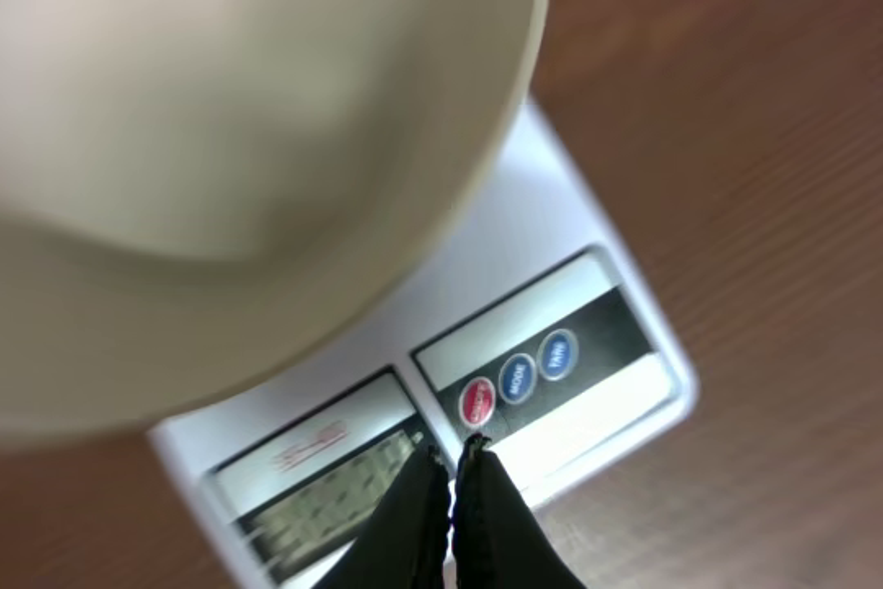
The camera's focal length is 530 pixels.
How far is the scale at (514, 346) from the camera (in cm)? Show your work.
Actual size ≈ 15.5 cm
Edges: (198, 521), (624, 249)
Size in pixels = √((624 - 198)² + (521 - 249)²) = 505 px
Depth = focal length × actual size / size in pixels = 530 × 15.5 / 505 = 16.3 cm
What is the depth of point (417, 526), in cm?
6.7
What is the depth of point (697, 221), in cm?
18.6
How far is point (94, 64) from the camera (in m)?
0.152
